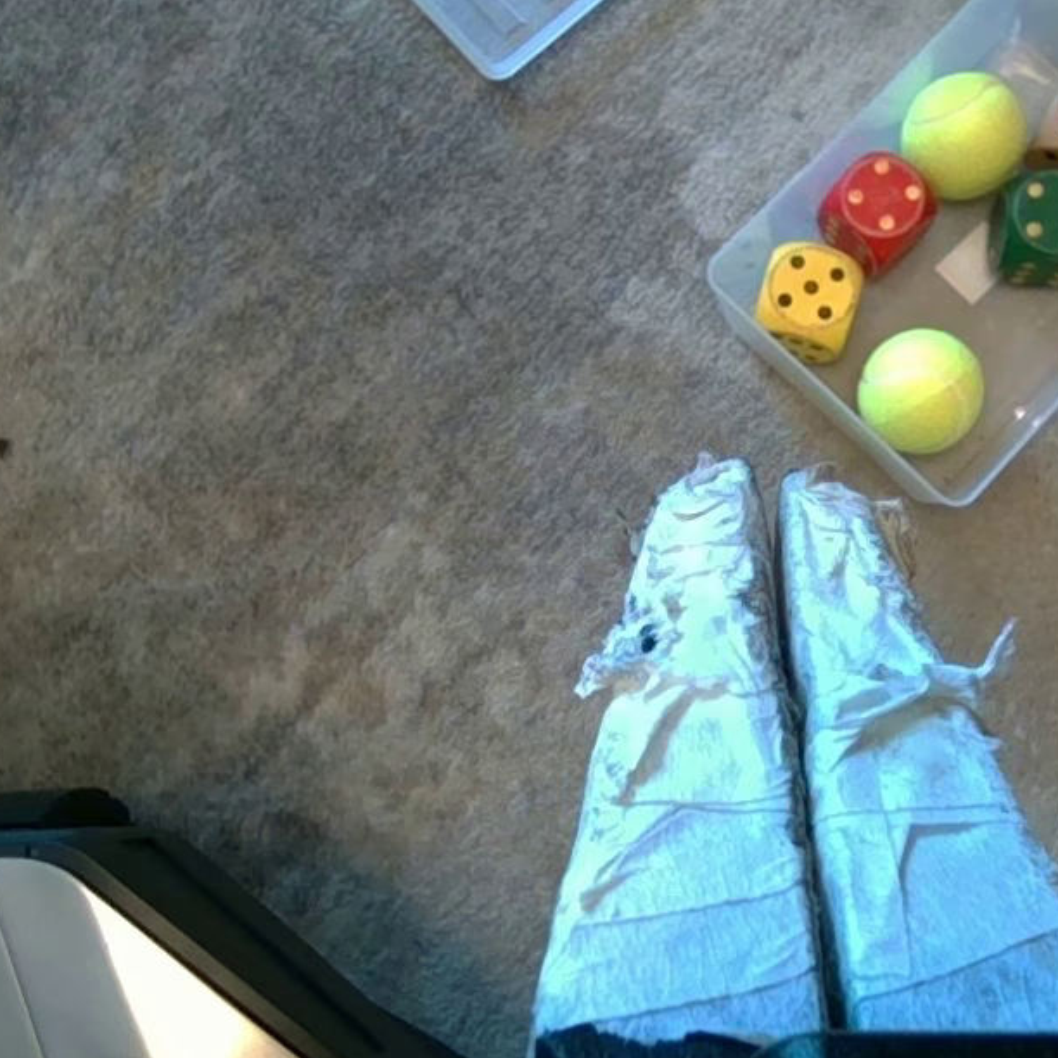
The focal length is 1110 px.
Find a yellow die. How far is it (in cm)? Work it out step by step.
Pixel: (811, 299)
Edges: (789, 350), (828, 246)
Size in pixels = sqrt((828 - 789)^2 + (350 - 246)^2) = 111 px
True size: about 5.8 cm
Distance = focal length * true size / size in pixels = 1110 * 5.8 / 111 = 58.0 cm
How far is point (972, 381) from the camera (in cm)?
56.7
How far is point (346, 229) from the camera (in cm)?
64.4
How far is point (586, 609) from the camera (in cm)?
61.9
